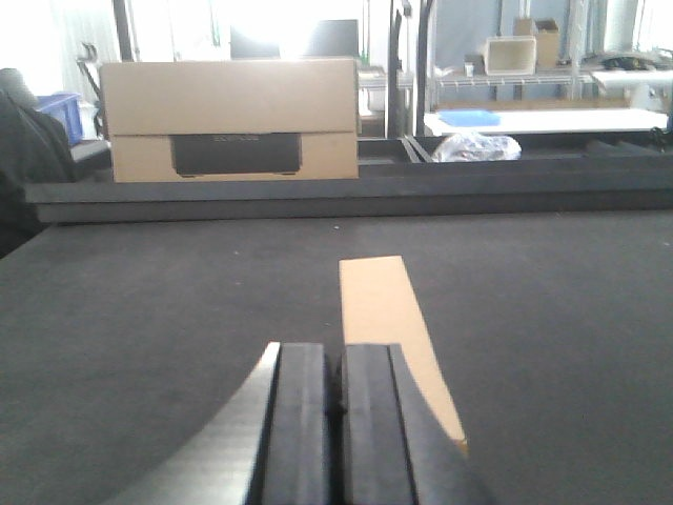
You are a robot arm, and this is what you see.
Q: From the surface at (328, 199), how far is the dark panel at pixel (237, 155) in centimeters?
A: Around 19.7 centimeters
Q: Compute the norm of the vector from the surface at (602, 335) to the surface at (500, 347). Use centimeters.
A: Around 12.5 centimeters
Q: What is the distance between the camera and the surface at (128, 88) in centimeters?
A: Around 96.3 centimeters
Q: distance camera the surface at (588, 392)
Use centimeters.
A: Around 51.2 centimeters
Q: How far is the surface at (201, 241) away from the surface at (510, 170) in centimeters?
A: Around 74.8 centimeters
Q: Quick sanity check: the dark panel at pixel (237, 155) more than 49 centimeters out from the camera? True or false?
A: True
